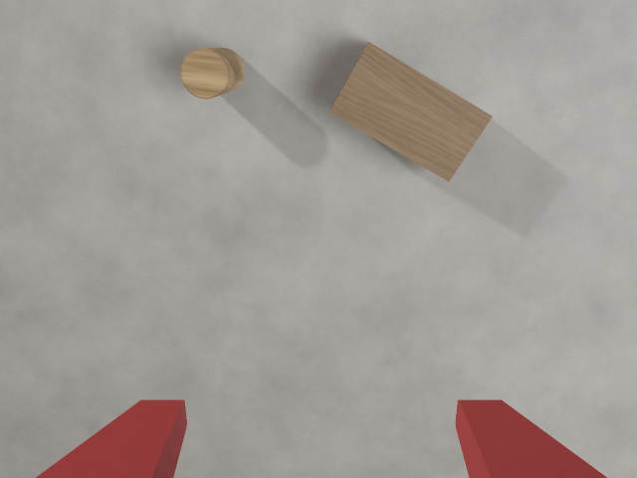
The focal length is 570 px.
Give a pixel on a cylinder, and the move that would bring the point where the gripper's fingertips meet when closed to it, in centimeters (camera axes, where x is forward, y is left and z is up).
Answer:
(212, 72), offset (22.7, 6.2, 13.0)

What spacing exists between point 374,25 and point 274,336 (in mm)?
236

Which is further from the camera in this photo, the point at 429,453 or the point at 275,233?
the point at 429,453

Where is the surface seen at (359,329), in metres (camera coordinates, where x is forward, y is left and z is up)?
(0.438, -0.031, -0.069)

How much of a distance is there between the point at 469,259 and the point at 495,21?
160mm

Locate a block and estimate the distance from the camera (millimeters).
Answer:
[409, 112], 339 millimeters

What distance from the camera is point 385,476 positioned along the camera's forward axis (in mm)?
480

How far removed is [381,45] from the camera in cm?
37.1

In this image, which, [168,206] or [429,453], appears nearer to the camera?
[168,206]

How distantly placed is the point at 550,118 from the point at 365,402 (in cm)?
25.3

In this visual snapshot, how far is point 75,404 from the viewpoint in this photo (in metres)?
0.479

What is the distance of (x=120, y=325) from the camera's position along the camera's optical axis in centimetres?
45.1

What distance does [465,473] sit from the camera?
1.553ft

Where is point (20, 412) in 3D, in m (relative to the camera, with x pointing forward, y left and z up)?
(0.486, 0.252, -0.147)

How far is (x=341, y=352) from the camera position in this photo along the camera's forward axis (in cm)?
44.5

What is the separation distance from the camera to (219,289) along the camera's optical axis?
43.5 centimetres

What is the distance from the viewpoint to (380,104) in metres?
0.339

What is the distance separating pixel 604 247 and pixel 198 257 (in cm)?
29.1
